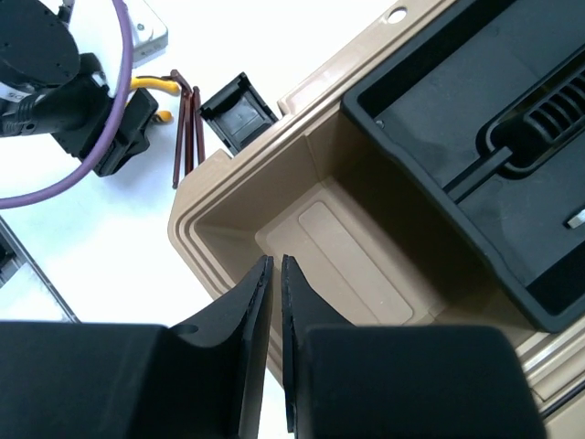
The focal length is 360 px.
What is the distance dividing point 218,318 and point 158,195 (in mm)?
395

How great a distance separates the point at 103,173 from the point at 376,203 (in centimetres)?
28.8

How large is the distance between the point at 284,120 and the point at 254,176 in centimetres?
4.6

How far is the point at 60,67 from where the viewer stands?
0.24 m

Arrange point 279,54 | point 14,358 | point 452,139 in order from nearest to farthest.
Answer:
point 14,358 → point 452,139 → point 279,54

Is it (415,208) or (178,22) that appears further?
(178,22)

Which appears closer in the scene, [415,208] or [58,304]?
[415,208]

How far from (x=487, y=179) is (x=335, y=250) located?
179 mm

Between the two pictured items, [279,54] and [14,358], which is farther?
[279,54]

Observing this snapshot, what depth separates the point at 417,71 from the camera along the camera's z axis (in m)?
0.27

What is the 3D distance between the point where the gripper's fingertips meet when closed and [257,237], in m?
0.27

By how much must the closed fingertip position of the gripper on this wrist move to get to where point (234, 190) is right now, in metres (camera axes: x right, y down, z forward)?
(-0.036, -0.042, 0.112)

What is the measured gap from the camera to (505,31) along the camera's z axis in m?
0.28

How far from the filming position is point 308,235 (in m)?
0.41

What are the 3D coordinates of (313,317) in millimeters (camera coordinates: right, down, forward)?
(5, 22, 85)

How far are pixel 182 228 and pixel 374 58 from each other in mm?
178

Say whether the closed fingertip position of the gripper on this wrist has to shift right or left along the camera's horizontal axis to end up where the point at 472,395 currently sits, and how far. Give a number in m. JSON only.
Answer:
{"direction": "right", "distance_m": 0.022}

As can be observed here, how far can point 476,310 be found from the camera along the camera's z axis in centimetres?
31.3

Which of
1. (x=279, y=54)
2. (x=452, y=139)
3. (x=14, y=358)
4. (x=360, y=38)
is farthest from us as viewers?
(x=279, y=54)

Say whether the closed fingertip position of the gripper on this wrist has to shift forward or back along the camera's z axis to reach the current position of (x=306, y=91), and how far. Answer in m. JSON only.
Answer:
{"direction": "forward", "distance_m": 0.100}

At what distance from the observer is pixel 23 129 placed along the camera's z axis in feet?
0.88

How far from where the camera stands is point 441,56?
0.887 feet

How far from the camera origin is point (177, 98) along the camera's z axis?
1.482 ft

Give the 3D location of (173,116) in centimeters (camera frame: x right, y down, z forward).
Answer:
(-15.1, -13.7, 45.0)

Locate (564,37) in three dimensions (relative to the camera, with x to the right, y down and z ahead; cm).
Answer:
(20.7, -14.2, 27.0)

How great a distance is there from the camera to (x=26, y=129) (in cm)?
27.1

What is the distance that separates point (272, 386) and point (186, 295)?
0.14m
